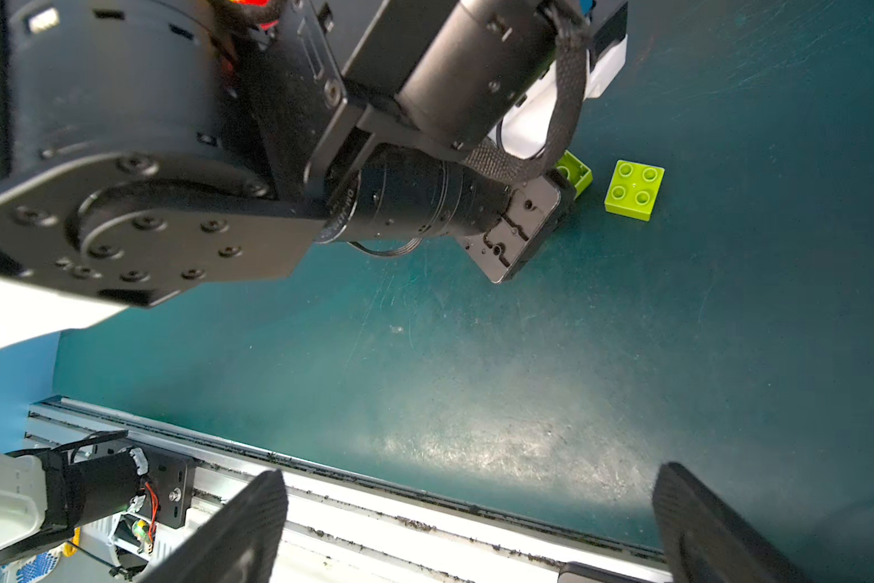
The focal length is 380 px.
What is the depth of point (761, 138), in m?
0.258
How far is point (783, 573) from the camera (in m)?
0.063
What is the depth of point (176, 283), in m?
0.122
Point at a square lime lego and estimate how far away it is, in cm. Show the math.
Location: (634, 190)
Edges: (610, 182), (656, 196)
Size in the image = √((656 - 610)² + (196 - 182)²) = 48 px
Real size ≈ 3.3 cm
Distance from the camera = focal length × real size / size in the image = 380 × 3.3 / 48 = 26.1 cm
